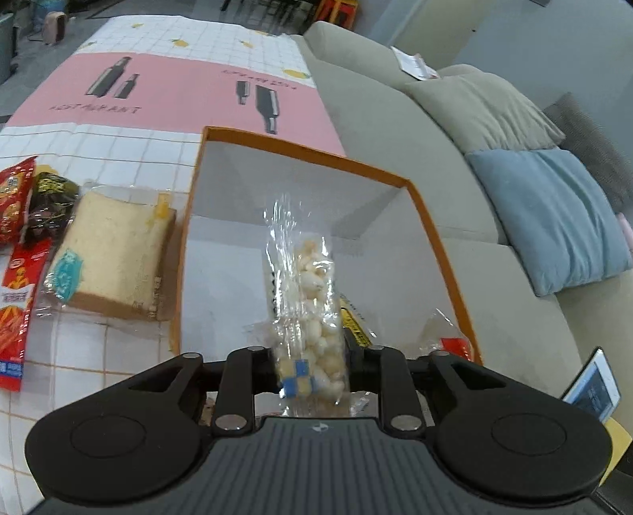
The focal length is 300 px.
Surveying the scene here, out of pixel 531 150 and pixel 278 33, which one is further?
pixel 278 33

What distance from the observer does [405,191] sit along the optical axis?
0.296 metres

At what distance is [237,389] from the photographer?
7.4cm

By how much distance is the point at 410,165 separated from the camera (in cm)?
56.5

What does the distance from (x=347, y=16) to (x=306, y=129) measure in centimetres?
250.0

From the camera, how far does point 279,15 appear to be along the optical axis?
2644mm

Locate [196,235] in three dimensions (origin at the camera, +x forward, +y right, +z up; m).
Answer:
(0.274, -0.117, 0.022)

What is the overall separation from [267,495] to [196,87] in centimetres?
54.1

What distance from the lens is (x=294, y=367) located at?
10.3 centimetres

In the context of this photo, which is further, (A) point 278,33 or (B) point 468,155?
(A) point 278,33

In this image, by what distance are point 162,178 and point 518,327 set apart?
57.6 cm

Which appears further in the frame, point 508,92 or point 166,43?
point 508,92

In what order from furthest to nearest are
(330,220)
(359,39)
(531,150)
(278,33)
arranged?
(278,33) → (359,39) → (531,150) → (330,220)

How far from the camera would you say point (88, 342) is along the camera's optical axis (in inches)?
7.05

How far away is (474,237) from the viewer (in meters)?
0.532

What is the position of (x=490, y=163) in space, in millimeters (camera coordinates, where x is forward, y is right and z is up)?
(659, 455, 250)

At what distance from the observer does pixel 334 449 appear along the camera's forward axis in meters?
0.052

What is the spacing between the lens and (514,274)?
50.9 cm

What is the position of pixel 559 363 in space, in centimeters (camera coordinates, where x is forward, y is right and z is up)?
(43.1, 49.8, -21.2)

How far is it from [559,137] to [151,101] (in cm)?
111.2

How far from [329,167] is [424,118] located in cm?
70.3

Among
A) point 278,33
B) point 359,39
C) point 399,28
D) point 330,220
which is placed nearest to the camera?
point 330,220

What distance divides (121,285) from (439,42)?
291.7cm
